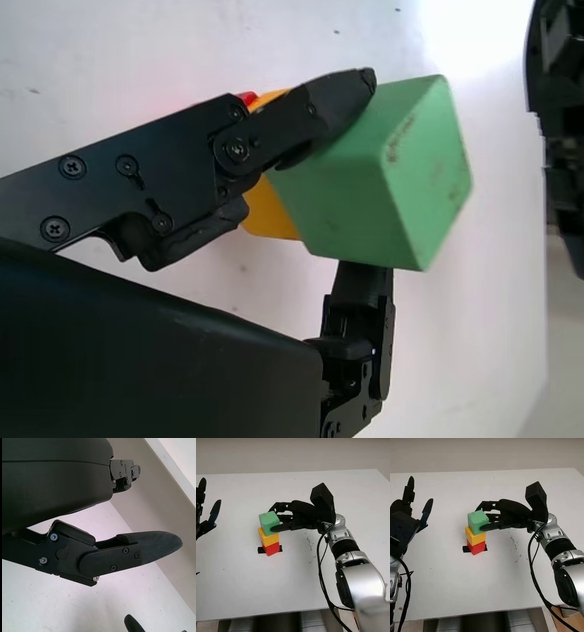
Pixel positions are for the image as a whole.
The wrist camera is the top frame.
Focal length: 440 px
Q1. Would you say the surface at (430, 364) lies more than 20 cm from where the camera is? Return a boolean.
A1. True

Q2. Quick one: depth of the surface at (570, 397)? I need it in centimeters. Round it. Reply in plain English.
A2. The camera sees the surface at (570, 397) at a depth of 106 cm.

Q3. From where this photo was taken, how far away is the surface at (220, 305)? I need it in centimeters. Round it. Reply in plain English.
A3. The surface at (220, 305) sits 26 cm from the camera.

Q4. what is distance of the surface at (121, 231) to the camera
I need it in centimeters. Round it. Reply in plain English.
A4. In camera coordinates, the surface at (121, 231) has a depth of 8 cm.

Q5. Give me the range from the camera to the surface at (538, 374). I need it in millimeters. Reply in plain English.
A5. The surface at (538, 374) sits 780 mm from the camera.

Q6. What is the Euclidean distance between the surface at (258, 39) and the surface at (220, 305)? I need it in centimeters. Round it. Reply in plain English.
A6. In the real scene, the surface at (258, 39) and the surface at (220, 305) are separated by 16 cm, point to point.

